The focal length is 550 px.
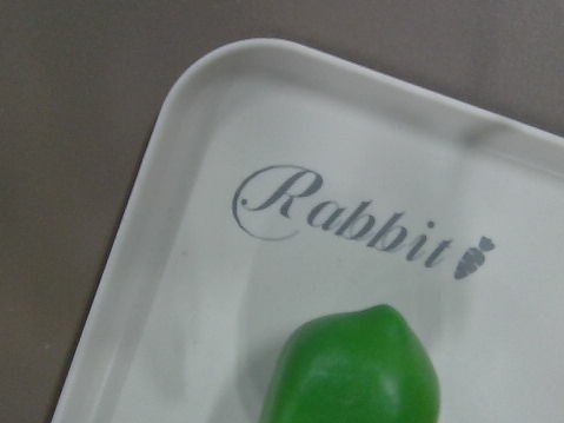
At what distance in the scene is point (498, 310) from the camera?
18.2 centimetres

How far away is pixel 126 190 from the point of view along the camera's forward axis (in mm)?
186

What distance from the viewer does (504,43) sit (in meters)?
0.182

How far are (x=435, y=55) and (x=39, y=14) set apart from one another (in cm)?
13.3

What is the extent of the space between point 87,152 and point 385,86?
0.330 feet

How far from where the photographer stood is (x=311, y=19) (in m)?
0.182

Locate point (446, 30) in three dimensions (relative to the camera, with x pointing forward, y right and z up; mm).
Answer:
(181, 55, 61)

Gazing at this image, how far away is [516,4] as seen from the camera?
181mm

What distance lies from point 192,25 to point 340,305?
10.6cm

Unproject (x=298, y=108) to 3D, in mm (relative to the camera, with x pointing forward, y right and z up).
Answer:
(181, 5, 34)

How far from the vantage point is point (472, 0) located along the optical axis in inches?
7.13

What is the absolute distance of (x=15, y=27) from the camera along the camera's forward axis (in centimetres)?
18.5

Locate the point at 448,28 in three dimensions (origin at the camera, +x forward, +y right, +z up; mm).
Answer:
(181, 56, 61)

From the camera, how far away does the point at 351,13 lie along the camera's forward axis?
7.16 inches

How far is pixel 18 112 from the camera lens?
0.186m

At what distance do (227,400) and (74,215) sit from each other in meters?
0.080

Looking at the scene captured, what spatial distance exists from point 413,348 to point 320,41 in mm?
103

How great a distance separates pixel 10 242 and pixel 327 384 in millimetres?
116
